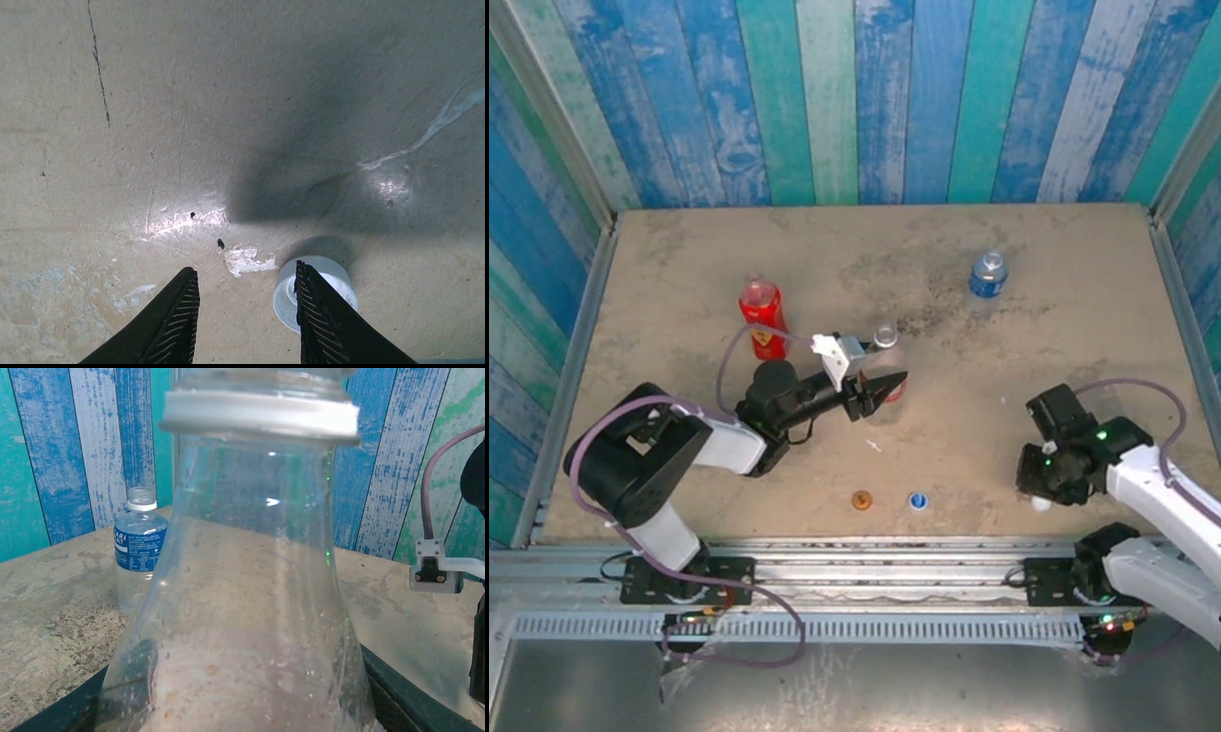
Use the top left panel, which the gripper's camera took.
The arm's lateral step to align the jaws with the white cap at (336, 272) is 3.3 centimeters right.
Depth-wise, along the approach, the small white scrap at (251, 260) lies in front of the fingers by 2.4 centimeters.
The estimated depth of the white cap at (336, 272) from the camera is 11.1 centimeters.
